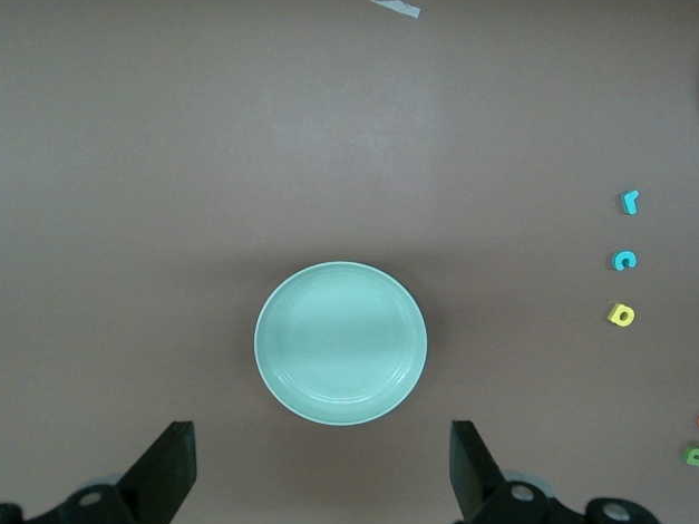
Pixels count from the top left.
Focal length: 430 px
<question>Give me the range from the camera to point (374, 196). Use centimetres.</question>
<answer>48.9</answer>
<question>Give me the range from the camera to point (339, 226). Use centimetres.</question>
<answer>49.4</answer>
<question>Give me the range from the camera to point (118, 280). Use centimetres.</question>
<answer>50.2</answer>
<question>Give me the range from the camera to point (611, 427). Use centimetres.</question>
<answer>53.9</answer>
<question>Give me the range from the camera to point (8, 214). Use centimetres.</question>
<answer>48.8</answer>
